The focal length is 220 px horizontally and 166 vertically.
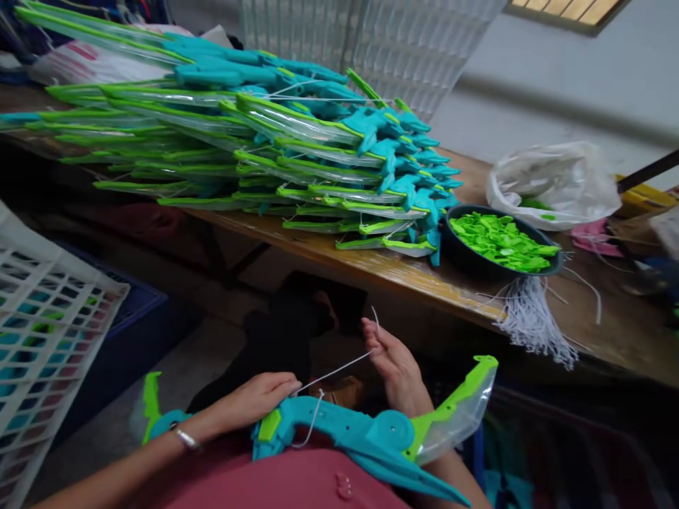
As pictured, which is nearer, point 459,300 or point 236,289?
point 459,300

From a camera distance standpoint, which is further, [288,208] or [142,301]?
[142,301]

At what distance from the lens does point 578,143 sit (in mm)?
663

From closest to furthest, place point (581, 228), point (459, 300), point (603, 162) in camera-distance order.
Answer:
point (459, 300), point (603, 162), point (581, 228)

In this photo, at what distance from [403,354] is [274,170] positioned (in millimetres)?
473

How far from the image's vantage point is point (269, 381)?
1.069 feet

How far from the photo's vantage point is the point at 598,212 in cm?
70.1

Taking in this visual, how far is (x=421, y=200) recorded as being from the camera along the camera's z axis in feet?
1.618

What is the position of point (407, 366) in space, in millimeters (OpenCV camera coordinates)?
(113, 247, 379)

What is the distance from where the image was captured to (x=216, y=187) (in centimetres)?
48.6

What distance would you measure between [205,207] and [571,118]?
2.327 metres

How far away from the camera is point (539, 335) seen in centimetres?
46.0

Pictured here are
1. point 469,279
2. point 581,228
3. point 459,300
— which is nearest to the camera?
point 459,300

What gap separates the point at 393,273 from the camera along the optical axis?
497 millimetres

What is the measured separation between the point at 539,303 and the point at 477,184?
27.66 inches

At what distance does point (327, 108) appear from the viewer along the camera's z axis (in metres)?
0.542

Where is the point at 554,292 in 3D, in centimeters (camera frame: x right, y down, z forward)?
(53.5, 12.4, 58.5)

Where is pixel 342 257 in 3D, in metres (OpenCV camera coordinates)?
(0.005, 0.007, 0.492)

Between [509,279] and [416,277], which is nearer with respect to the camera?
[416,277]

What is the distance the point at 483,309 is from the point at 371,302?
74.9 centimetres

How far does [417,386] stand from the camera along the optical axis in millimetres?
360

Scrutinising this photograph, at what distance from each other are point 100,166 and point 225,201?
1.274 ft

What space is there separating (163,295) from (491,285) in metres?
0.889
